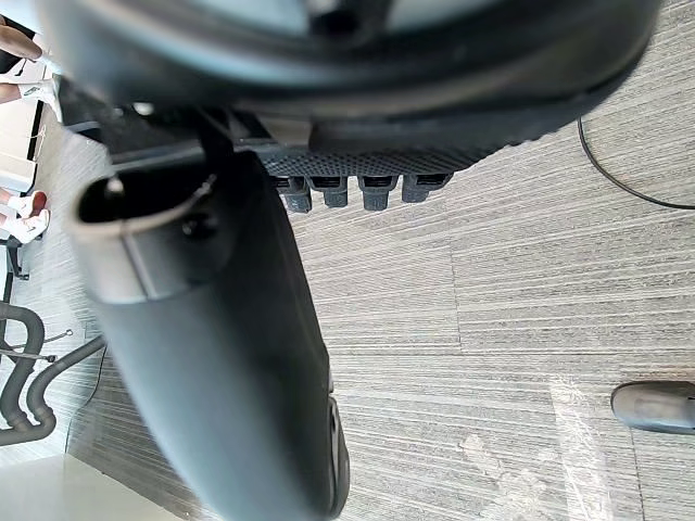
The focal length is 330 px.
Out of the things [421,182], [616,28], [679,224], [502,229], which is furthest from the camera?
[502,229]

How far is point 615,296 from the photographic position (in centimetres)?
54.0

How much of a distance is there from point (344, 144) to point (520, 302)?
2.140ft

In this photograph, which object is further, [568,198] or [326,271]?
[326,271]

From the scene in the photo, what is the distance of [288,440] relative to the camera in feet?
0.192

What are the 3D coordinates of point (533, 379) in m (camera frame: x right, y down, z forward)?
(0.330, 0.207, 0.592)

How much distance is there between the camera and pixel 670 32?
54.0 cm

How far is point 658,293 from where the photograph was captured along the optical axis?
506 millimetres

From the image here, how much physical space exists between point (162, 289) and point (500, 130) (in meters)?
0.065

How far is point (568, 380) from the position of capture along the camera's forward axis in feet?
1.839

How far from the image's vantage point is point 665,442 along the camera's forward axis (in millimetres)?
474

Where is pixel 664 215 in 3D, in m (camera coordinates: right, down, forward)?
(0.499, -0.080, 0.515)

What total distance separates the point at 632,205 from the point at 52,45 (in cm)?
71.6

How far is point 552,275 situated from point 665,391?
23.1 cm

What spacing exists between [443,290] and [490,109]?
2.265 ft

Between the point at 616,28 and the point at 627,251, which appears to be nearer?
the point at 616,28

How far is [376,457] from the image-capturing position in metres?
0.753

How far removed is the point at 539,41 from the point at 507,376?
675mm

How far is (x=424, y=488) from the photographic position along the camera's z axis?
678 millimetres

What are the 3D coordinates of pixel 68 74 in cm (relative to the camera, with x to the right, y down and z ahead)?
(-4.2, -2.9, 4.8)

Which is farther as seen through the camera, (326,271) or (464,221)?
(326,271)

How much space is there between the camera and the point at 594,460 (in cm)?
52.2

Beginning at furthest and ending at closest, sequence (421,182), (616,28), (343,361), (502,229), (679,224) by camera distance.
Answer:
(343,361), (502,229), (679,224), (421,182), (616,28)
